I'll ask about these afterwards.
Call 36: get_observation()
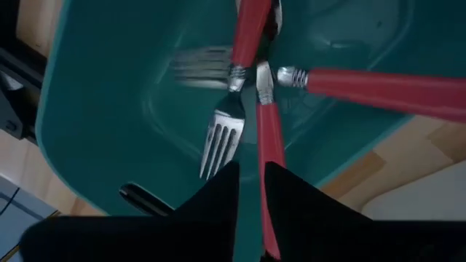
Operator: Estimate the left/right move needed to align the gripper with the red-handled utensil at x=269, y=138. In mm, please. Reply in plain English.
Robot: The left/right gap between the gripper fingers and the red-handled utensil at x=269, y=138 measures 11 millimetres to the right.
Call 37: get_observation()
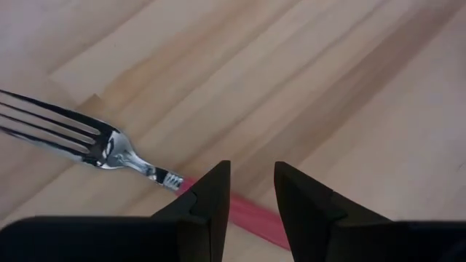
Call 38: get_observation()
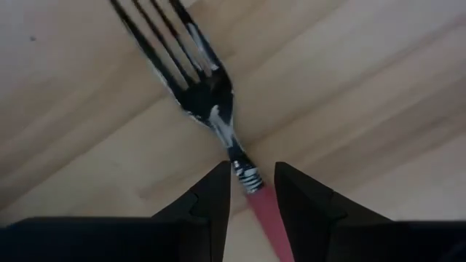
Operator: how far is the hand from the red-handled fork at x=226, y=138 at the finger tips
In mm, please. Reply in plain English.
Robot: The red-handled fork at x=226, y=138 sits 21 millimetres from the gripper's fingertips.
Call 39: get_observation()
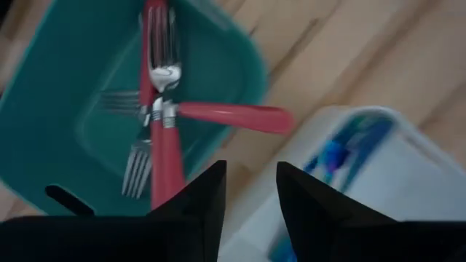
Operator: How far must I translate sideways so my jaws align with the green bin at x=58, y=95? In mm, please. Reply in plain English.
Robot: Centering the tool tip on the green bin at x=58, y=95 calls for a sideways translation of 161 millimetres to the left.
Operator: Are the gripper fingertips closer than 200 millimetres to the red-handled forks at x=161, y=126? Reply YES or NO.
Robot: YES.
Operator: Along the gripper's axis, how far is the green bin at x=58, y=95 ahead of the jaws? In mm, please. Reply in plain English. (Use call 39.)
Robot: The axial distance from the jaws to the green bin at x=58, y=95 is 102 millimetres.
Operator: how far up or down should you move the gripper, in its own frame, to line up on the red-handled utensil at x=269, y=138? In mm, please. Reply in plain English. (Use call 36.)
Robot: The gripper's vertical error to the red-handled utensil at x=269, y=138, expressed in its own frame, is 4 millimetres up.
